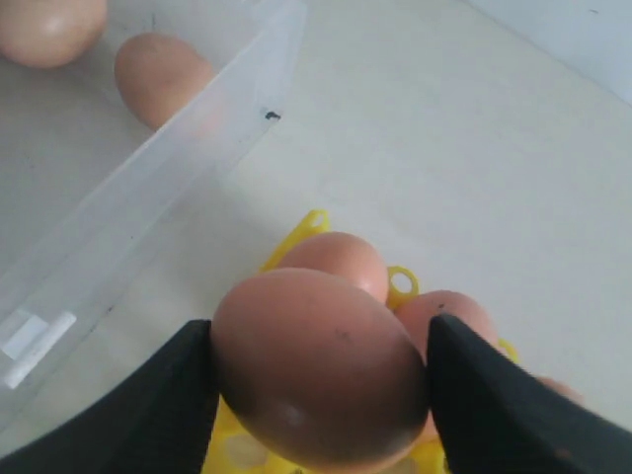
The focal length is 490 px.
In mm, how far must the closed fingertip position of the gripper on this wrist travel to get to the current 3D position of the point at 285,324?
25

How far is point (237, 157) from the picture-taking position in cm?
25.8

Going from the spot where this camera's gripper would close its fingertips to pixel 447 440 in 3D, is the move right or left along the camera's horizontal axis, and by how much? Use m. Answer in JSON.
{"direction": "right", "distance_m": 0.027}

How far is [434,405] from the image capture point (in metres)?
0.11

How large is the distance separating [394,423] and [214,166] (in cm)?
18.0

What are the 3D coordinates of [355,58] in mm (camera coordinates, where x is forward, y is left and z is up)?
(312, -27, 102)

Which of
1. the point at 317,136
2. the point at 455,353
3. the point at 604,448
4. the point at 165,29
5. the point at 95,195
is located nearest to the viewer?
the point at 604,448

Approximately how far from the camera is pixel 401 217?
26.5 cm

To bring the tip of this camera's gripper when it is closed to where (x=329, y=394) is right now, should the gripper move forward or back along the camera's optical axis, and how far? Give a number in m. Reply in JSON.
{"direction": "back", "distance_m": 0.026}

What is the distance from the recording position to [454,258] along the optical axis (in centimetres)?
26.1

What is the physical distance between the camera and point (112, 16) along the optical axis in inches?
10.14

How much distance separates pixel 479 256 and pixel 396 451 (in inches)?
7.20

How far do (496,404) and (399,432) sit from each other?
2.7cm

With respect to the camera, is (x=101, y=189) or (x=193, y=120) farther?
(x=193, y=120)

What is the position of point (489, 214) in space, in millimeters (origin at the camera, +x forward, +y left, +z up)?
(280, -100, 2)

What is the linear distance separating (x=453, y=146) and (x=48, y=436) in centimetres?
26.8

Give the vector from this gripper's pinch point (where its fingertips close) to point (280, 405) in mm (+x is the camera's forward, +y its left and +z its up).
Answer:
(-25, 8, -3)

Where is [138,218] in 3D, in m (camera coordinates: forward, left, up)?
(0.207, 0.074, 0.000)

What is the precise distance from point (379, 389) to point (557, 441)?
0.118 ft

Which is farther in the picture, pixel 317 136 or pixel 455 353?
pixel 317 136

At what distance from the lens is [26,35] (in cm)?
21.3

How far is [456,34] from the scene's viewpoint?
346 mm

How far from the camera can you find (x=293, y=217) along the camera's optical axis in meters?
0.25

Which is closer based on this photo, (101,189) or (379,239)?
(101,189)

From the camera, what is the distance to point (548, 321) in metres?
0.26

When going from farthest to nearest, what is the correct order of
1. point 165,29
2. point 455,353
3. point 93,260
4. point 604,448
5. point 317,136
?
point 317,136 → point 165,29 → point 93,260 → point 455,353 → point 604,448

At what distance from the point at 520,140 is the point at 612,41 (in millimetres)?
100
